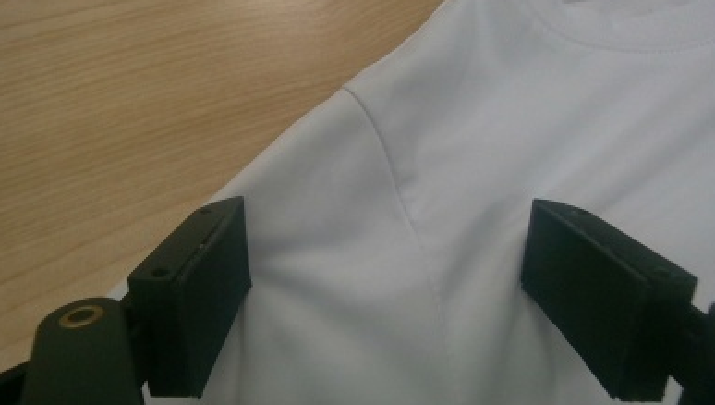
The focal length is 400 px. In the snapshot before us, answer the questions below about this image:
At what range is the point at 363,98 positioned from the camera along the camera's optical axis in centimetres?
11.0

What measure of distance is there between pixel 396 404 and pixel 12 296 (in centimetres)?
10.0

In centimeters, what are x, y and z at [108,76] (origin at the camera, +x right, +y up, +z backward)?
(-8.0, 4.1, -12.7)

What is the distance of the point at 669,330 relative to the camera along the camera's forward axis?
0.062 m

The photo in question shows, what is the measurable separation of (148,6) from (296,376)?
13.3 centimetres

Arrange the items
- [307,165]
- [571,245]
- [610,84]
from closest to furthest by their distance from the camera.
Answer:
[571,245], [307,165], [610,84]

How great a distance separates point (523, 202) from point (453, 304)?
31 mm

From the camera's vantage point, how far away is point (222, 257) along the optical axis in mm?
78

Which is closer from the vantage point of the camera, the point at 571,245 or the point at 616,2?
the point at 571,245

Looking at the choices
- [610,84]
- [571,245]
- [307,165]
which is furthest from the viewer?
[610,84]

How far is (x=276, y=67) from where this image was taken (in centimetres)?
12.9

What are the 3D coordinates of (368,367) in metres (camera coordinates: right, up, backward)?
(0.002, -0.035, -0.085)

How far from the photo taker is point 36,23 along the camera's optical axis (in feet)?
0.444

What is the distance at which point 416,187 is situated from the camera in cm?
10.0

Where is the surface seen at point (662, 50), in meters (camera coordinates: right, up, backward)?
(0.099, 0.049, -0.131)

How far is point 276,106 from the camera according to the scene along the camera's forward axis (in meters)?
0.123

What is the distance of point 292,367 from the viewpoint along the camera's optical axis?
8.4 centimetres

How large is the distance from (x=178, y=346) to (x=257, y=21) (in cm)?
11.2

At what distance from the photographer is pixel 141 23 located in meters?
0.136

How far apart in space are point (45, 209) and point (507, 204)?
125mm

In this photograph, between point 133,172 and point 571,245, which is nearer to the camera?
point 571,245

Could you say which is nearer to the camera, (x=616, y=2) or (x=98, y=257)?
(x=98, y=257)

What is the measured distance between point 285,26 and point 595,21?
4.15 inches
